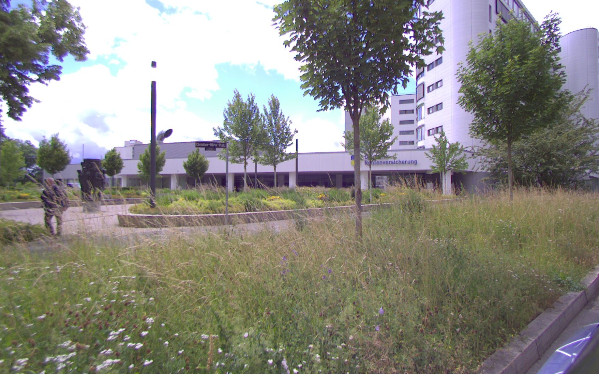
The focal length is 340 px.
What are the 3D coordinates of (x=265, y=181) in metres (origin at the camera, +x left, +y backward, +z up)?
(5.90, -57.98, 0.90)

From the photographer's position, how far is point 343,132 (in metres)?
21.5

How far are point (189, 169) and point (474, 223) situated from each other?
38972 mm

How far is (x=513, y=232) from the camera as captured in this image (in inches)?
264

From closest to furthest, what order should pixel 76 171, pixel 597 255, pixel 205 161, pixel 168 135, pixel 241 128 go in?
pixel 597 255 → pixel 241 128 → pixel 76 171 → pixel 205 161 → pixel 168 135

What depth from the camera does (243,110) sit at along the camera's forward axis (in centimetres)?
1965

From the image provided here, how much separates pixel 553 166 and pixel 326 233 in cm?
1592

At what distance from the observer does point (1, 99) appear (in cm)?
1108

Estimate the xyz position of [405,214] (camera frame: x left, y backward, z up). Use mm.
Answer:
(-2534, -8107, -624)

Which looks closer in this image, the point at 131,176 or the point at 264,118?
the point at 264,118

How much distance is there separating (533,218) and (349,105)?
4.82 metres

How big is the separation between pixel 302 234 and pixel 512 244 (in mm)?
4060

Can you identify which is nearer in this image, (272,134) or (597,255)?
(597,255)

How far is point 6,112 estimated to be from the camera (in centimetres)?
1084

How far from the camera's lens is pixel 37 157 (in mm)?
30060

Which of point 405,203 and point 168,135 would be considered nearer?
point 405,203

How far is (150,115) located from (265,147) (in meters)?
8.39

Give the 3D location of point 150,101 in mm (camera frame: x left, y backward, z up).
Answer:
(5961, -13421, 3287)

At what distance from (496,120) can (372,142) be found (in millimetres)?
8645

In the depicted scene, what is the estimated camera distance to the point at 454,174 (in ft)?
146

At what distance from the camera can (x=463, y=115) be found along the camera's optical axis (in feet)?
150

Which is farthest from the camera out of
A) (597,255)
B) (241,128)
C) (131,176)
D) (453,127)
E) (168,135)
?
(168,135)

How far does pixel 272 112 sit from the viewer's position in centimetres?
2328
